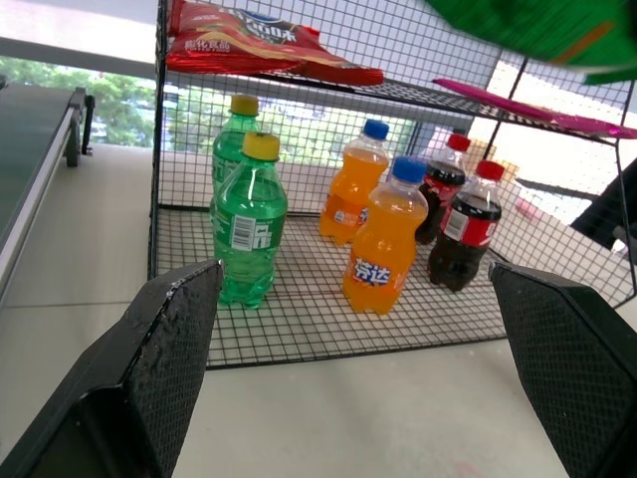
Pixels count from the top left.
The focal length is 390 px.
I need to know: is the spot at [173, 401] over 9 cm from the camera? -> no
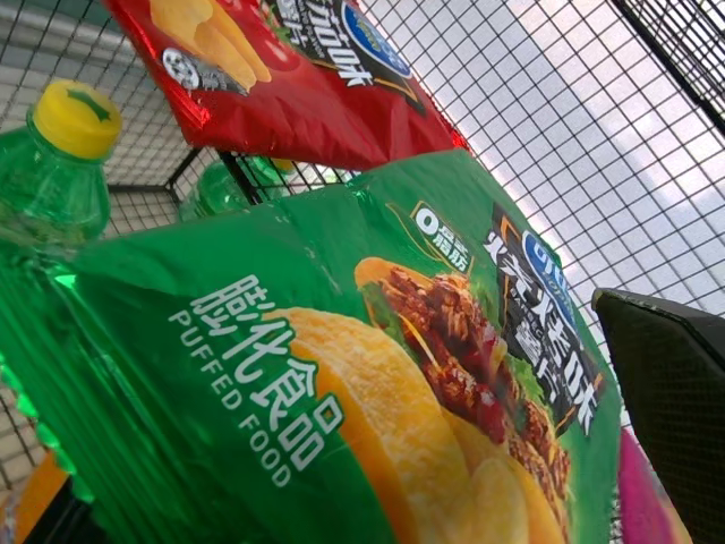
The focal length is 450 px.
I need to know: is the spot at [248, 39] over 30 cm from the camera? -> no
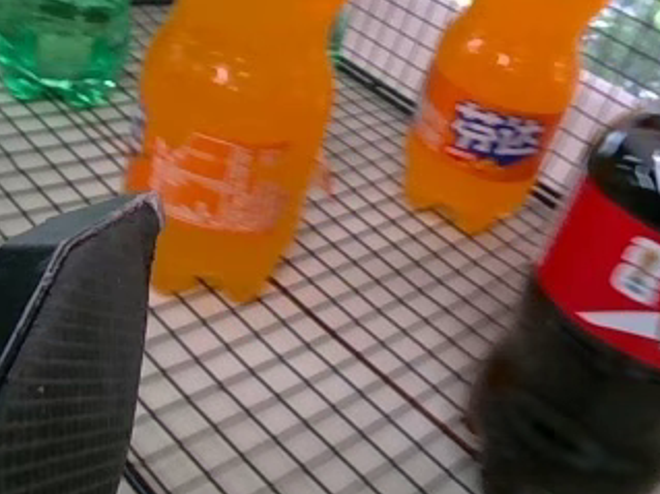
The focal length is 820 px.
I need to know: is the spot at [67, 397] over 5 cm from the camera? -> yes
